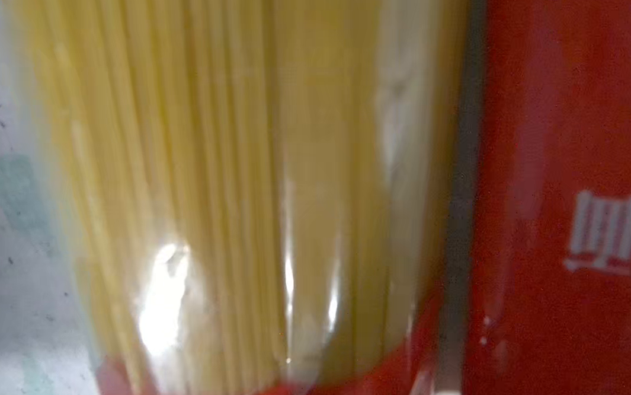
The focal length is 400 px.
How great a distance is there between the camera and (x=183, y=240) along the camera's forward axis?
79 millimetres

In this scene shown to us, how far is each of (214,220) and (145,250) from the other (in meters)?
0.015

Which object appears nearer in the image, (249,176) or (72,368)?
(249,176)

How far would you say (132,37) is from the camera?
0.068 meters

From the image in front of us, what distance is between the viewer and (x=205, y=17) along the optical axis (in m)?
0.066

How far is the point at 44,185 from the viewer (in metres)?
0.129

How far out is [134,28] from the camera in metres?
0.068

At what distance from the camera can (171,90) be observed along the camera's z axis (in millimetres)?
70

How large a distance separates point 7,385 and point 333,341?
170 millimetres

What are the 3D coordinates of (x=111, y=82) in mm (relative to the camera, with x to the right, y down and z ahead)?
(-35, -18, 71)

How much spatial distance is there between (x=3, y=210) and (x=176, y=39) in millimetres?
113

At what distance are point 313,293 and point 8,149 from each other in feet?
0.365

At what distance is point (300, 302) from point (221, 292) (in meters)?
0.016

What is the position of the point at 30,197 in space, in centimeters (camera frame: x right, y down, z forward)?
(-9.1, 0.0, 13.3)

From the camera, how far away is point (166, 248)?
0.080 m

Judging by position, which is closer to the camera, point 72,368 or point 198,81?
point 198,81

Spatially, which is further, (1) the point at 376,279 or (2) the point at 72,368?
(2) the point at 72,368

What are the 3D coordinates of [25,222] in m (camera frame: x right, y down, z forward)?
(-0.096, 0.008, 0.138)

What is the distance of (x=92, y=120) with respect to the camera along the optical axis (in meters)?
0.073

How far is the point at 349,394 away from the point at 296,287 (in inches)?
1.02

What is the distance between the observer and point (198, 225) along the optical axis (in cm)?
7.8
